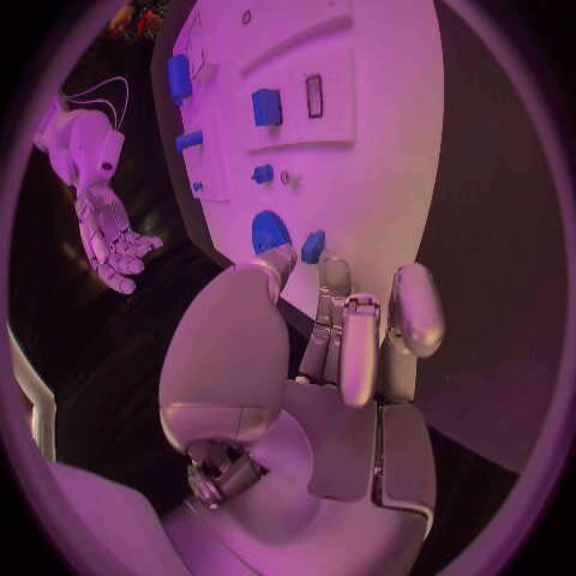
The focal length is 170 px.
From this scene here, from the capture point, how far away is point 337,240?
0.132 m

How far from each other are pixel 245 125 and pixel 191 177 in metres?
0.201

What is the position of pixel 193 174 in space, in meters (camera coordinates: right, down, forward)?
(-0.180, -0.168, 0.245)

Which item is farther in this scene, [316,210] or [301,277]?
[301,277]

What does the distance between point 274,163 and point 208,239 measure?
33.2 cm

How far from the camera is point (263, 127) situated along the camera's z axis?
116mm

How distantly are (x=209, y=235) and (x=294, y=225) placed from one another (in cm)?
30.4

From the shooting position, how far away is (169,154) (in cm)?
35.4

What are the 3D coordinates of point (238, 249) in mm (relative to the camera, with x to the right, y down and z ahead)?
(-93, -54, 281)

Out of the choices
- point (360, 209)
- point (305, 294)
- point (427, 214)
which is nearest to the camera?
point (427, 214)

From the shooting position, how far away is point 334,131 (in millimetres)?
83

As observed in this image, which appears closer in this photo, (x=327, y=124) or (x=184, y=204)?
(x=327, y=124)

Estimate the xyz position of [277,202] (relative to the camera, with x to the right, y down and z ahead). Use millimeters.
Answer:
(-12, -69, 158)

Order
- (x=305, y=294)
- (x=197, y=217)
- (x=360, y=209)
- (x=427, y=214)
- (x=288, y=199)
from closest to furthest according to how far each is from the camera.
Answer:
(x=427, y=214), (x=360, y=209), (x=288, y=199), (x=305, y=294), (x=197, y=217)

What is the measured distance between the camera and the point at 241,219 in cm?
22.3

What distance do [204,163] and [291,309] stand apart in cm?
23.0

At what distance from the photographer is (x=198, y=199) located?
0.320 metres

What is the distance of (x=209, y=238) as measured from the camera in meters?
0.379

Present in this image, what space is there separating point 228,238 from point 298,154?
0.705ft

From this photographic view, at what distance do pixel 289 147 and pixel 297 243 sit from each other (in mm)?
77

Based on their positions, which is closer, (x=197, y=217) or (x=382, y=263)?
(x=382, y=263)

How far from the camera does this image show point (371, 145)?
78 millimetres

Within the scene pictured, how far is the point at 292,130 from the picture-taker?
101 millimetres
